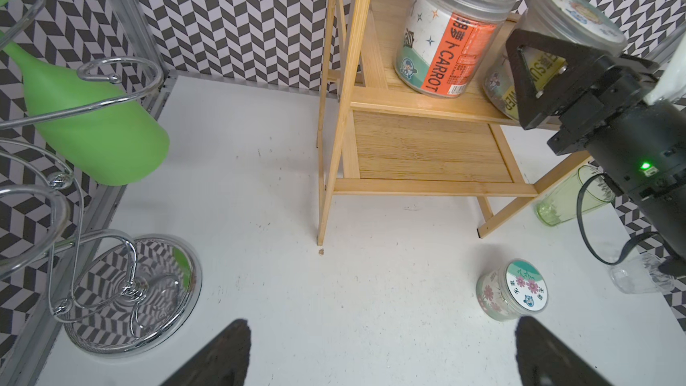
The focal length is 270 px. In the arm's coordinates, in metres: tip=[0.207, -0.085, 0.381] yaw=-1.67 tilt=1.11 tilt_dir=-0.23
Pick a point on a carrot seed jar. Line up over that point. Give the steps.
Carrot seed jar: at (445, 37)
Going straight down, the gripper lands at: (306, 365)
Offset right in the image: about 0.062 m
Offset up in the image: about 0.196 m
Image right, in the arm's axes = (cos(yaw), sin(yaw)) = (cos(-1.67), sin(-1.67)) = (-0.099, -0.995)
Image up, in the arm's axes = (-sin(yaw), cos(yaw)) = (0.995, -0.099)
Move = offset right * image right + offset up * image up = 0.062 * (-0.099, -0.995) + 0.196 * (0.995, -0.099) = (0.189, -0.081) m
Target = tip + move = (0.207, -0.085) + (0.189, -0.081) = (0.396, -0.166) m
Length of the move = sqrt(0.189^2 + (-0.081)^2) = 0.206 m
Lined up before the move (within 0.02 m)? 0.206 >= 0.02, so no
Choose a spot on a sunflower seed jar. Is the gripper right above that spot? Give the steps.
Sunflower seed jar: at (574, 17)
Going straight down, the gripper lands at: (306, 365)
Offset right in the image: about 0.167 m
Offset up in the image: about 0.218 m
Image right, in the arm's axes = (cos(yaw), sin(yaw)) = (cos(-1.67), sin(-1.67)) = (-0.099, -0.995)
Image up, in the arm's axes = (-sin(yaw), cos(yaw)) = (0.995, -0.099)
Move = offset right * image right + offset up * image up = 0.167 * (-0.099, -0.995) + 0.218 * (0.995, -0.099) = (0.200, -0.188) m
Target = tip + move = (0.207, -0.085) + (0.200, -0.188) = (0.407, -0.273) m
Length of the move = sqrt(0.200^2 + (-0.188)^2) = 0.274 m
Lined up (within 0.02 m)? 0.274 >= 0.02, so no
